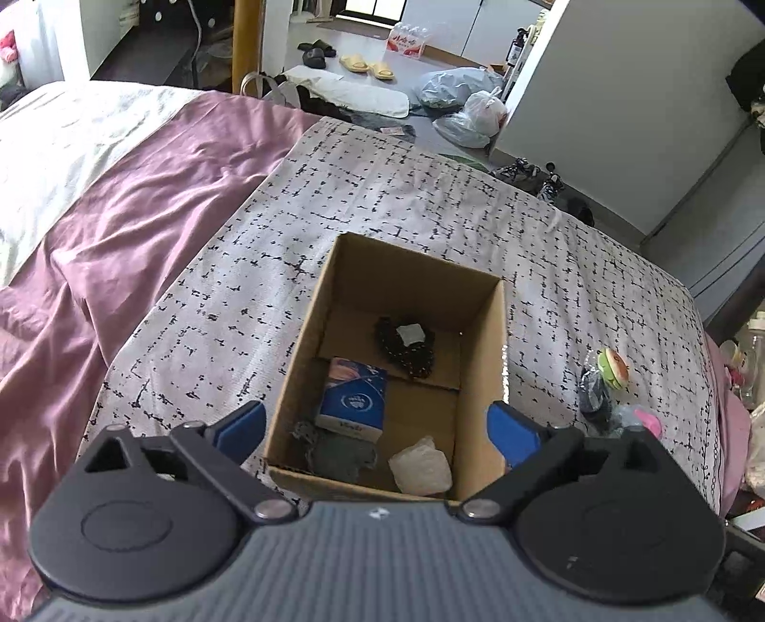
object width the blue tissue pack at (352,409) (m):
0.049
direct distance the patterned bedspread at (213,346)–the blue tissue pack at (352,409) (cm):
14.9
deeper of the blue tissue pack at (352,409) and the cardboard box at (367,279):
cardboard box
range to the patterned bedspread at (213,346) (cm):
31.2
